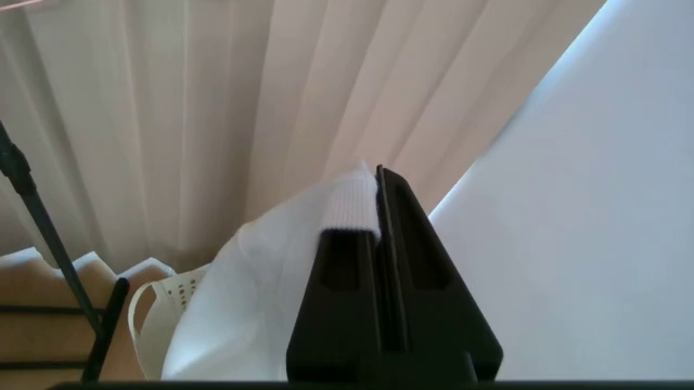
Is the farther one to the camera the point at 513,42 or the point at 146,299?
the point at 146,299

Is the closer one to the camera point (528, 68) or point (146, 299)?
point (528, 68)

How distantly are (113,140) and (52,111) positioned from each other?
13.6 cm

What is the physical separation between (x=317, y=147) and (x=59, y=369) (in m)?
0.982

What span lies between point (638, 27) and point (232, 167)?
0.890 metres

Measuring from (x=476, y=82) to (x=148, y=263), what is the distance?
1.228 meters

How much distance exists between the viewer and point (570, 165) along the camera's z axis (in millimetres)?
706

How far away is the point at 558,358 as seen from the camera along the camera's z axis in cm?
69.5

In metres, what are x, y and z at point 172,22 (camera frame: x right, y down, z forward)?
(-0.307, -0.310, 0.623)

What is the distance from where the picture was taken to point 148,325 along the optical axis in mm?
925

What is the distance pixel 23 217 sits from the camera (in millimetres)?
967

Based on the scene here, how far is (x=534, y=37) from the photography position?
66.9cm

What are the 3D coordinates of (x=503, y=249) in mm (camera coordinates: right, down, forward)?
(398, 137, 875)

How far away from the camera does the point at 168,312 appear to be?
101.9cm

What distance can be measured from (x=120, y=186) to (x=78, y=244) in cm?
38.7

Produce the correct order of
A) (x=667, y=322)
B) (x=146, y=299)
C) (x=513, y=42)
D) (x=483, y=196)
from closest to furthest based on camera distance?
(x=667, y=322) → (x=513, y=42) → (x=483, y=196) → (x=146, y=299)

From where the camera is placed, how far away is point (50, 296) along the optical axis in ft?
3.633

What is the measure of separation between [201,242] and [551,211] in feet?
3.380

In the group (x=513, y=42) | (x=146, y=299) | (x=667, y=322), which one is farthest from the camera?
(x=146, y=299)

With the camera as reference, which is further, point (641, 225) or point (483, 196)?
point (483, 196)

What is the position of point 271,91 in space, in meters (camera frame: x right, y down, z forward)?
(-0.155, -0.220, 0.748)

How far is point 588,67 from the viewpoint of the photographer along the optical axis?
2.195ft

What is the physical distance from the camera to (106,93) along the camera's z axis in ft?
2.449
